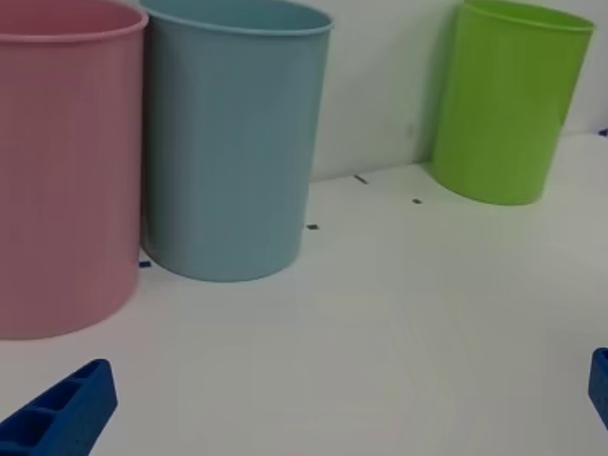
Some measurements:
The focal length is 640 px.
quick check: the pink bin at (47, 159) or the green bin at (505, 102) closer to cam?

The pink bin.

Width of the green bin at (505, 102) please. A rough figure will do. Say it as you would aloud.

Fifteen centimetres.

Give me a length estimate for the green bin at (505, 102). A rough figure will do. Say it as you would aloud.

Twenty-six centimetres.

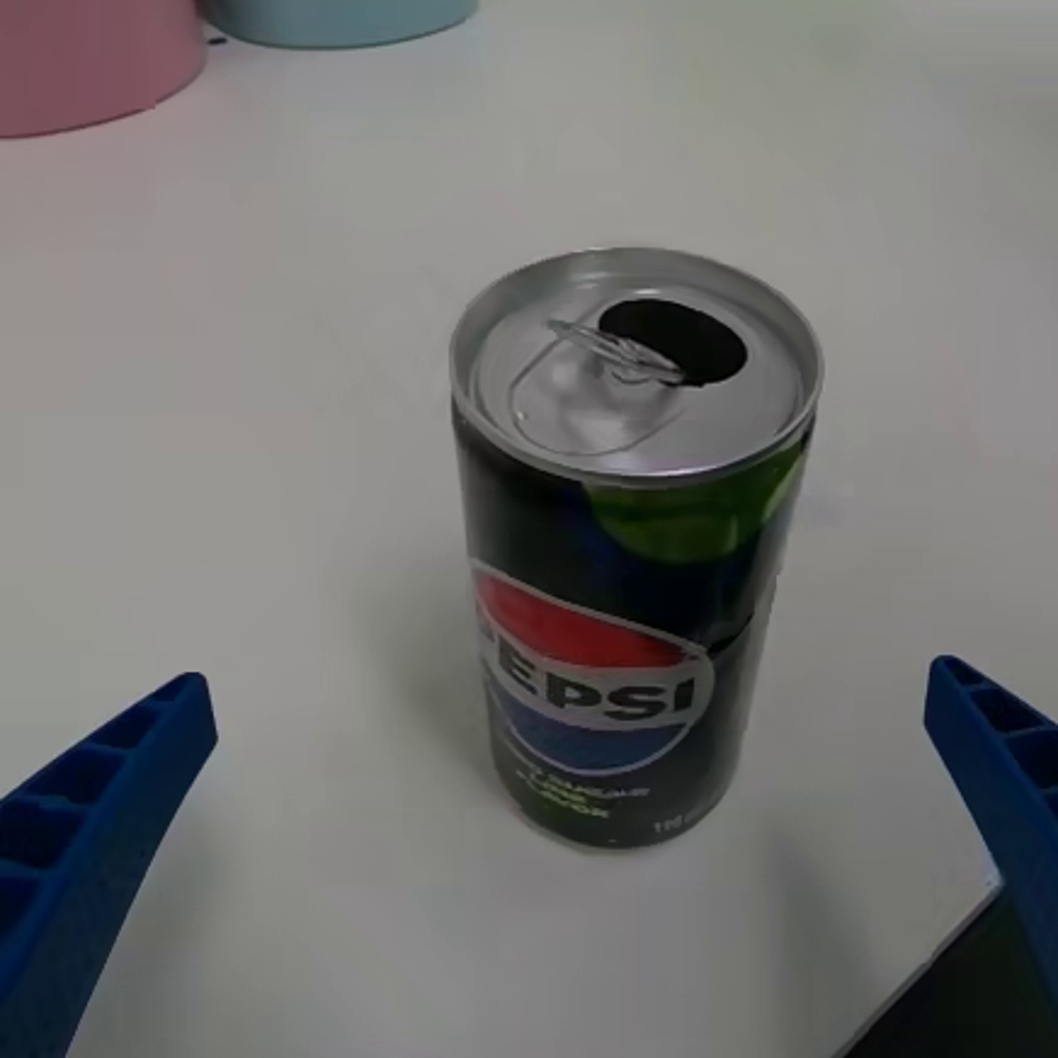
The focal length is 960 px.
Width of the can please. A rough figure will do. Say it as you would aloud.

Five centimetres.

